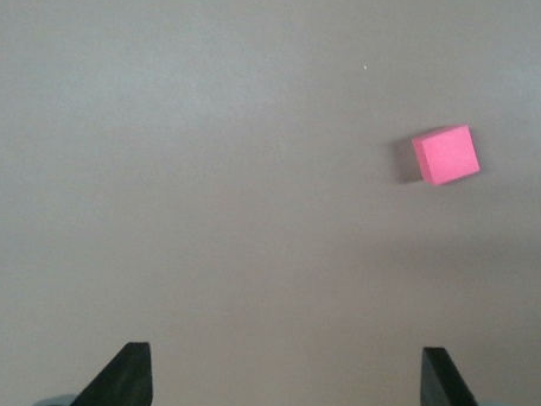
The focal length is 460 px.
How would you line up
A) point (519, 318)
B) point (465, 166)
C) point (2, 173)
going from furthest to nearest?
1. point (2, 173)
2. point (519, 318)
3. point (465, 166)

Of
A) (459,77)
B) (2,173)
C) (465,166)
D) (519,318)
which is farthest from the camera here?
(2,173)

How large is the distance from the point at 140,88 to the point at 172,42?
7.5 cm

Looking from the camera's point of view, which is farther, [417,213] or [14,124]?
[14,124]

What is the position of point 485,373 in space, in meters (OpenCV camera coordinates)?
(0.314, 0.249, 0.643)

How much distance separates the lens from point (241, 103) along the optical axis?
621 mm

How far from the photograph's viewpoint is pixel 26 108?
653mm

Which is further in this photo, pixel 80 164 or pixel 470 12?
pixel 80 164

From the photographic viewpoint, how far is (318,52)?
0.599 meters

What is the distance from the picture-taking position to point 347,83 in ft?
1.971

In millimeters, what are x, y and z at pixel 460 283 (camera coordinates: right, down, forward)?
(269, 113, 627)

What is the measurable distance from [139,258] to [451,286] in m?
0.443

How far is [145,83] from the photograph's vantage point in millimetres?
630

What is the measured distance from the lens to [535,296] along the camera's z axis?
618 mm

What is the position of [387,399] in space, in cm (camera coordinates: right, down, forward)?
(17.3, 29.0, 66.6)

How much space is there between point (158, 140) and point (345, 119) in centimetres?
25.5

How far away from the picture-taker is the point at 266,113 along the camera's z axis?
0.619 m

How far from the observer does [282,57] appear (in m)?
0.605

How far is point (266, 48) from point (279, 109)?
0.082m

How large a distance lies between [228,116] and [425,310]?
1.266 feet

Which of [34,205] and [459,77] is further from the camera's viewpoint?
[34,205]

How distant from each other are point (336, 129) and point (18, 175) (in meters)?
0.444

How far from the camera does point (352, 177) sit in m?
0.620
